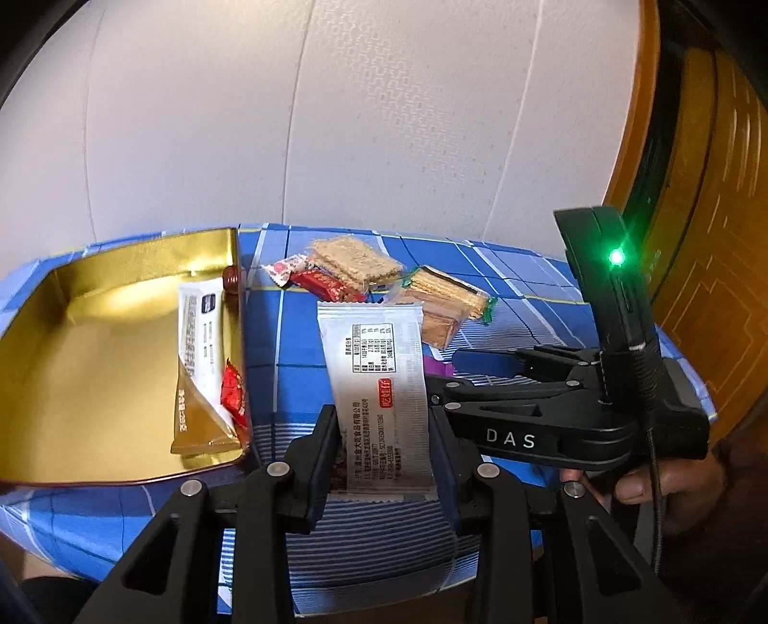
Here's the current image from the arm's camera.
<question>Does the white packet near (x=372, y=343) measure wider than 9 centimeters?</question>
<answer>No</answer>
<question>How do I get the white packet near (x=372, y=343) to the location of the blue striped cloth near (x=369, y=553)? Answer in camera directions: left/right, up/down, forward/back. Use cm. Round it.</question>
<answer>Left 0 centimeters / down 11 centimeters / back 0 centimeters</answer>
